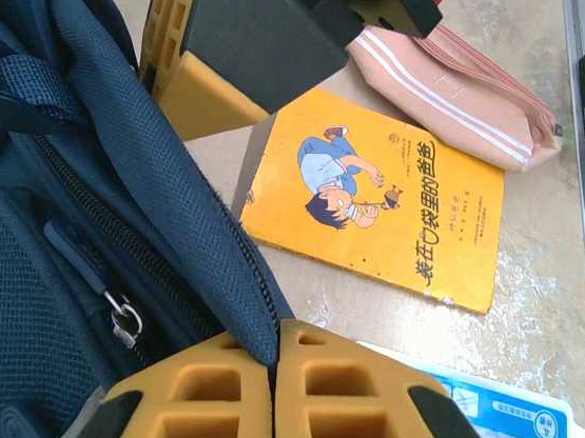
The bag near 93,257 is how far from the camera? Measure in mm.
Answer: ~112 mm
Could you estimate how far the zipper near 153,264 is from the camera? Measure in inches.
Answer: ~3.9 in
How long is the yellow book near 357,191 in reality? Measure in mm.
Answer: ~209 mm
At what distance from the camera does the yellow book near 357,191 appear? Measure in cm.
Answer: ~34.5 cm
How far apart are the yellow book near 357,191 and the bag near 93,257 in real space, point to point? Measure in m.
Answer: ~0.265 m
